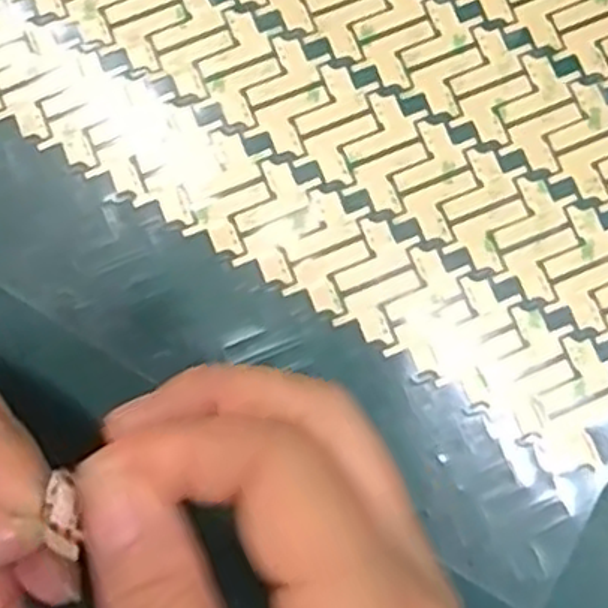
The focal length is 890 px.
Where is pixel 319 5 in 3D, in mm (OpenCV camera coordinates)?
(4, -89, 257)

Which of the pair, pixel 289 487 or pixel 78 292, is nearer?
pixel 289 487

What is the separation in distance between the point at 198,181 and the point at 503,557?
0.134m

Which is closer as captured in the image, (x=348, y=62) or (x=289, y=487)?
(x=289, y=487)

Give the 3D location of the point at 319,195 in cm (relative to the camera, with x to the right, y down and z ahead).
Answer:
(0.5, -3.2, 25.6)

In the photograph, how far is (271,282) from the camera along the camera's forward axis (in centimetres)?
25.6

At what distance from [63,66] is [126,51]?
0.063 ft

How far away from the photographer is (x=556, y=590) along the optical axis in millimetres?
248

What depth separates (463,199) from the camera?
0.832ft

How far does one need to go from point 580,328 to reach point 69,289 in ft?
0.474

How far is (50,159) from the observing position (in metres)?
0.261

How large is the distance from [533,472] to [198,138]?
13.3 cm

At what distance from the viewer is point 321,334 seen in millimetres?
255

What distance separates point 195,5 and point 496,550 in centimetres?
17.7

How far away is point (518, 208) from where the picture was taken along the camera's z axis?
9.94 inches

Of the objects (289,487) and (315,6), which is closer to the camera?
(289,487)

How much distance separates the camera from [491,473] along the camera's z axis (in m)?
0.250

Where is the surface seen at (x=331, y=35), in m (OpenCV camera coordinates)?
(0.008, -0.080, 0.256)

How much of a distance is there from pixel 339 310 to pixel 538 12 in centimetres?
10.7

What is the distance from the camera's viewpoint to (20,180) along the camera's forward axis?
26.0 centimetres

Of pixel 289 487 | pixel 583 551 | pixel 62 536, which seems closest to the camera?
pixel 289 487

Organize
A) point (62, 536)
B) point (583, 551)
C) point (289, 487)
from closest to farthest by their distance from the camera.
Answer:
point (289, 487), point (62, 536), point (583, 551)

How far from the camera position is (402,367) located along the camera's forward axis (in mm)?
253
